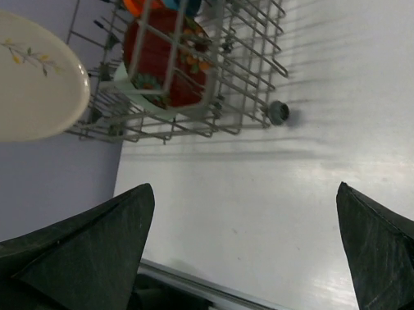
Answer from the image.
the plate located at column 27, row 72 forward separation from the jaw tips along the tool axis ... 10.6 inches
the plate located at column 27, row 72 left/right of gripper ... left
